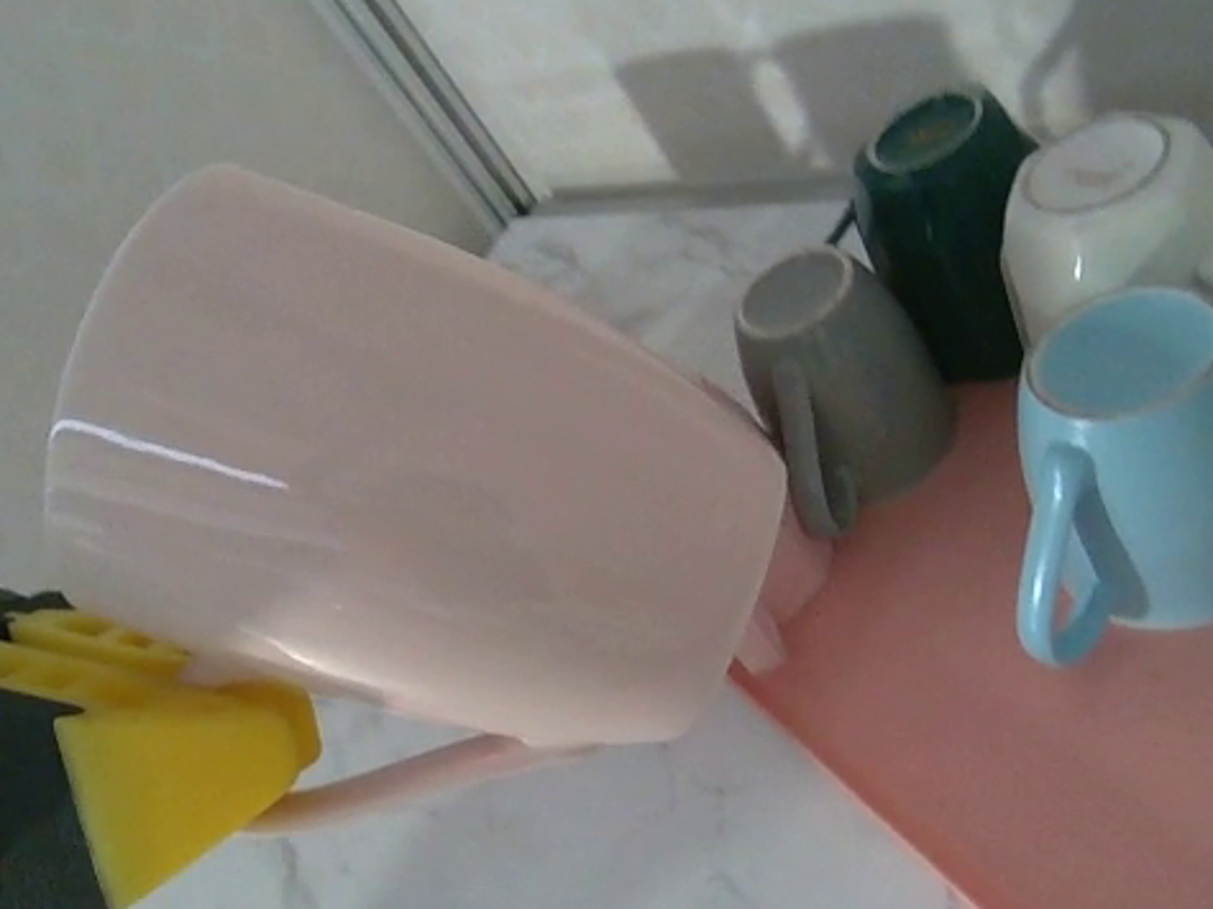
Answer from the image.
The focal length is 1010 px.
Packing a shelf left to right in the order shown in the photo, does the dark green mug near (950, 193) go in before or after the light blue mug near (1142, 462)?
A) before
B) after

A) before

Suppose a robot drags the cream mug near (1129, 218) a little to the left. Relative to the image, is that toward the centre or away from the centre?
A) away from the centre
B) toward the centre

B) toward the centre

Is the light blue mug near (1142, 462)'s pixel column index in the image higher than the dark green mug near (950, 193)'s?
A) no
B) yes

B) yes

